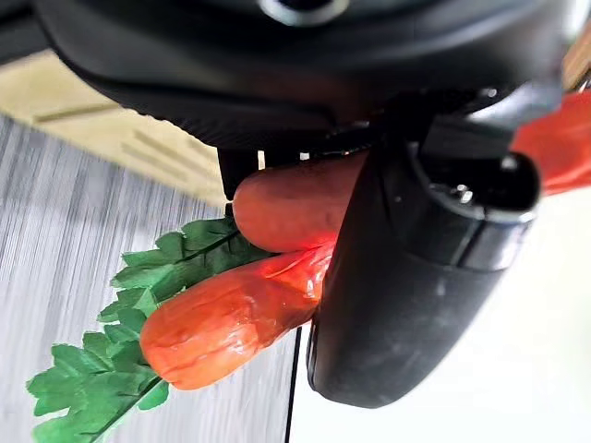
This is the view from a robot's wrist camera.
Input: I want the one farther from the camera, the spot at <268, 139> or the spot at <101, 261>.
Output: the spot at <101, 261>
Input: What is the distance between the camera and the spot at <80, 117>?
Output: 19.1 inches
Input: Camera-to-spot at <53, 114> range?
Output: 19.0 inches
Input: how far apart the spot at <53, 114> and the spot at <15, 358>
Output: 20.2 inches
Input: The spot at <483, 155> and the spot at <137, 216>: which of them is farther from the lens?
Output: the spot at <137, 216>
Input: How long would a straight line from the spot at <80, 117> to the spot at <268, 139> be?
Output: 22.9 inches
